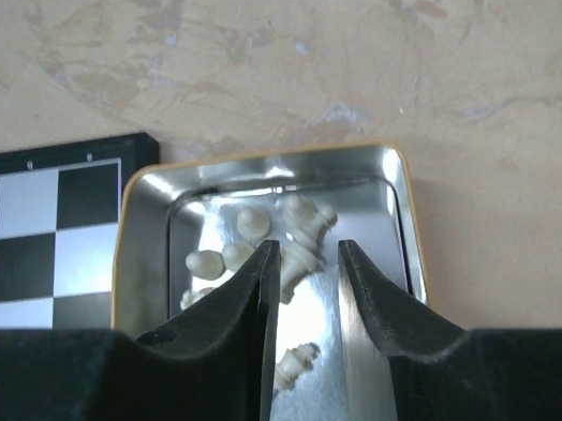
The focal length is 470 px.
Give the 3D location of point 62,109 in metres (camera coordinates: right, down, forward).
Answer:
(-0.122, -0.057, 0.268)

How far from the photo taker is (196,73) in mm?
260

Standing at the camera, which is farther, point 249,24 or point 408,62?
point 249,24

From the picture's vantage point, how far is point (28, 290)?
226 mm

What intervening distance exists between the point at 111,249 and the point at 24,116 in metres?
0.108

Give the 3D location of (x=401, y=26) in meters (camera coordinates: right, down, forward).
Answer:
(0.066, -0.101, 0.247)

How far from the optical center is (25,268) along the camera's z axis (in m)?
0.229

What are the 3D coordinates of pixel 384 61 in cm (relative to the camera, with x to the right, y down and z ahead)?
(5.5, -8.0, 24.4)

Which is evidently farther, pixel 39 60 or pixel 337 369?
pixel 39 60

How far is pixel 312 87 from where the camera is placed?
24.7 centimetres

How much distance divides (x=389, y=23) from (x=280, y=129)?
0.085 meters

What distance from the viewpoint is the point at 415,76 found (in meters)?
0.239

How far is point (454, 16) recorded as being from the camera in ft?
0.800

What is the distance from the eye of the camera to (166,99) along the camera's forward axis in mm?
259

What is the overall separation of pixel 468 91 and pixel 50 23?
245 millimetres

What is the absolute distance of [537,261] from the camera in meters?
0.206

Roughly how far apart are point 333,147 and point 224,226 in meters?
0.073

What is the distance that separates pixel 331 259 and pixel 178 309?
0.076 meters

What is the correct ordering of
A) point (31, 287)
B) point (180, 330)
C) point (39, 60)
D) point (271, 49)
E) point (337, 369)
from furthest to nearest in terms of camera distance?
point (39, 60) > point (271, 49) > point (31, 287) > point (337, 369) > point (180, 330)

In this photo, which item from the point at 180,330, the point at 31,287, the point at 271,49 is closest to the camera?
the point at 180,330

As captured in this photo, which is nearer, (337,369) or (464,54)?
(337,369)

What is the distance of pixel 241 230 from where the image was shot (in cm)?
22.3

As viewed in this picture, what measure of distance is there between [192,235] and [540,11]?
21.7 centimetres
